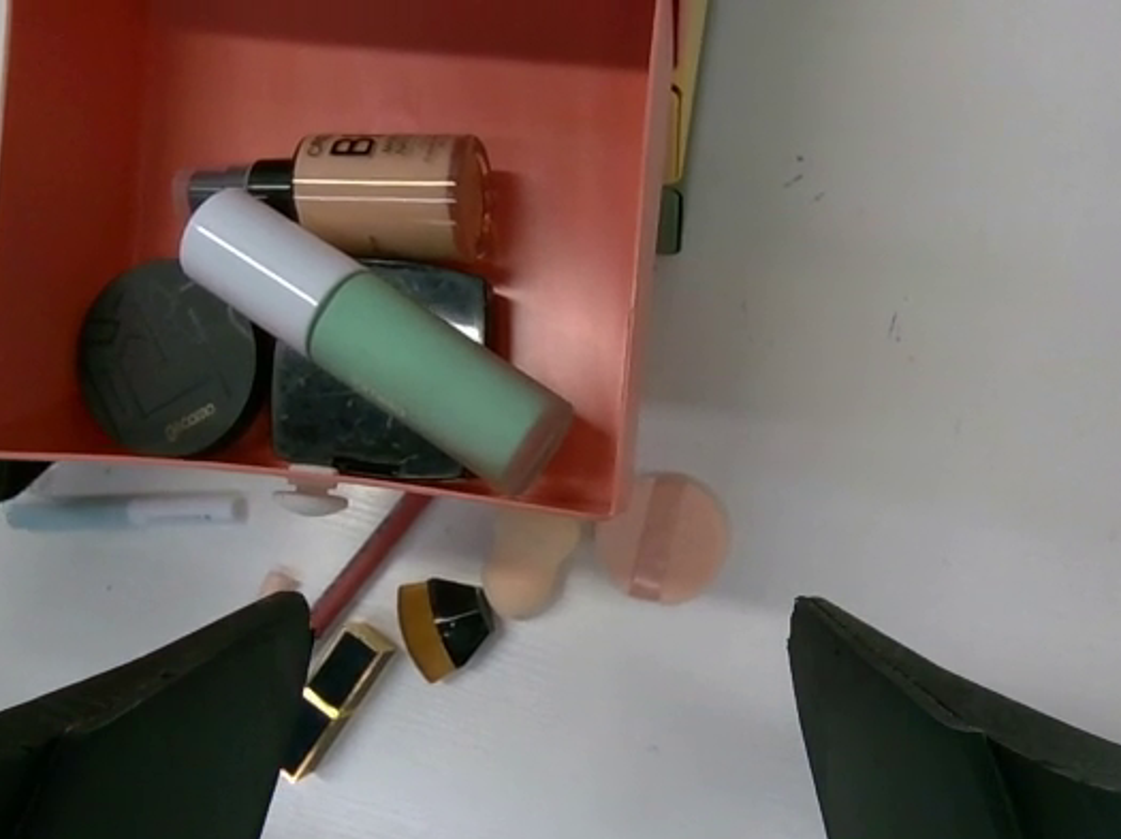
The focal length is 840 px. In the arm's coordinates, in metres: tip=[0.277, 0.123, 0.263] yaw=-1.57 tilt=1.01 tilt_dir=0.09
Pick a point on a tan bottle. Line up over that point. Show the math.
Tan bottle: pixel (404, 197)
Where the gripper would land: (642, 615)
Error right in the picture ≈ -0.054 m
Error up in the picture ≈ 0.117 m
Picture right, in the arm's axes = (cos(yaw), sin(yaw)) = (cos(-1.57), sin(-1.57)) = (0.001, -1.000)
Picture up, in the arm's axes = (-sin(yaw), cos(yaw)) = (1.000, 0.001)
Move = error right · picture right + error up · picture up = -0.054 · (0.001, -1.000) + 0.117 · (1.000, 0.001) = (0.117, 0.054) m
New position = tip + move = (0.277, 0.123) + (0.117, 0.054) = (0.394, 0.177) m
Distance to move = √(0.117² + 0.054²) = 0.129 m
Already lined up (within 0.02 m)? 0.129 ≥ 0.02, so no
